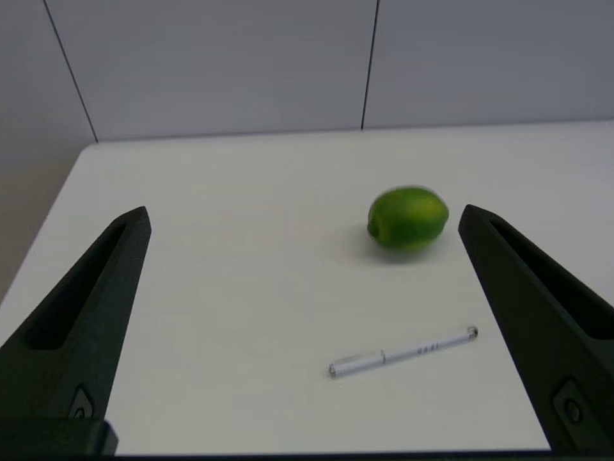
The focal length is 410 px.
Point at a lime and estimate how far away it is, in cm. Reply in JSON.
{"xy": [408, 218], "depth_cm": 40.3}
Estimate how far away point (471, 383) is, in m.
0.341
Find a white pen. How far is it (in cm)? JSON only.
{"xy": [354, 363], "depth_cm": 35.2}
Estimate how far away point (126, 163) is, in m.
0.579
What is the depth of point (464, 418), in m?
0.321
